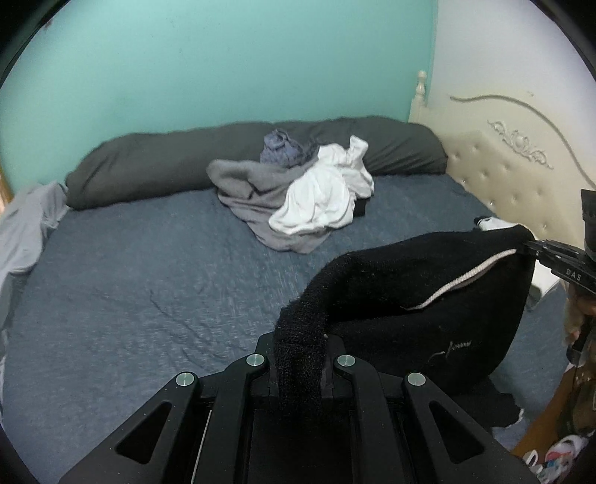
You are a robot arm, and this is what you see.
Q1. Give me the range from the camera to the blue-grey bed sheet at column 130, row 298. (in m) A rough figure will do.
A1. About 0.44 m.

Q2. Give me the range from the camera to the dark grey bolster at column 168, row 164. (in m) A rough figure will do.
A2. About 0.71 m.

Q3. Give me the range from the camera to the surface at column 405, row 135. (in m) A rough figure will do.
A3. About 0.92 m.

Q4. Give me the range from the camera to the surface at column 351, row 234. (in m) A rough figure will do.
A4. About 0.67 m.

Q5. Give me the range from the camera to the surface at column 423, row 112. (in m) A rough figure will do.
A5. About 1.05 m.

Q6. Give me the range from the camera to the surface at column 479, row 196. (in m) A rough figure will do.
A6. About 0.85 m.

